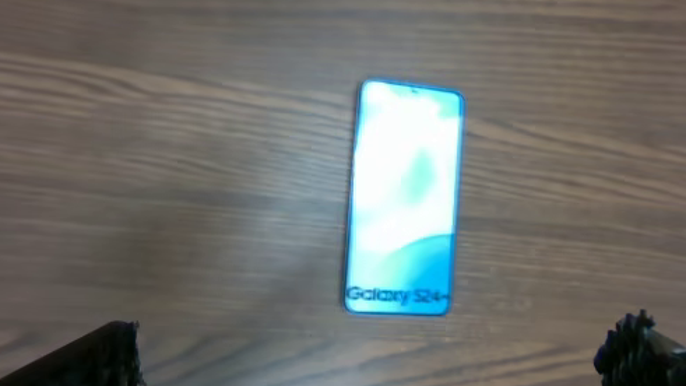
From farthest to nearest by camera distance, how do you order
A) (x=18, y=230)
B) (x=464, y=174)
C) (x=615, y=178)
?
(x=615, y=178), (x=464, y=174), (x=18, y=230)

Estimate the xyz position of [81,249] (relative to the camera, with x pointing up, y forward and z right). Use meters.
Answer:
(-0.034, 0.277, -0.157)

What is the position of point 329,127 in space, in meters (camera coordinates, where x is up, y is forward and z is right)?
(0.044, 0.308, -0.009)

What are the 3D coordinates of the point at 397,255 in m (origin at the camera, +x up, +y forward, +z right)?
(-0.042, 0.309, 0.037)

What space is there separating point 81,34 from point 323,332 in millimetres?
241

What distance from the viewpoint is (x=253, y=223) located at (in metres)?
0.297

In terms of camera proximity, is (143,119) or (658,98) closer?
(143,119)

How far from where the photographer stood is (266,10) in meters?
0.302

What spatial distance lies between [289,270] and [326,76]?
0.132 metres

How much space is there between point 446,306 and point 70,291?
23.7cm

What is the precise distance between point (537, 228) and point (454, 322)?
94mm

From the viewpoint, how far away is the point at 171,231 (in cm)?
28.7

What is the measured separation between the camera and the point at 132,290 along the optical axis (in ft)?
0.925

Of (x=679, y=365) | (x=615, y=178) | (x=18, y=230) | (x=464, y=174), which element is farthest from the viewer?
(x=615, y=178)

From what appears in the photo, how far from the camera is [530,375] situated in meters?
0.332

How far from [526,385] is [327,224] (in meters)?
0.191

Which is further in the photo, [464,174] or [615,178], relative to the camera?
[615,178]

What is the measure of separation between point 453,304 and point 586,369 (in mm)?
122

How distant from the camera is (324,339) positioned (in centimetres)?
30.4

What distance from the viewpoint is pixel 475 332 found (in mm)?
325

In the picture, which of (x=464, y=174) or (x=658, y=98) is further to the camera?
(x=658, y=98)

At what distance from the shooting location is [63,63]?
0.912ft

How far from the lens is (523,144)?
0.336 meters
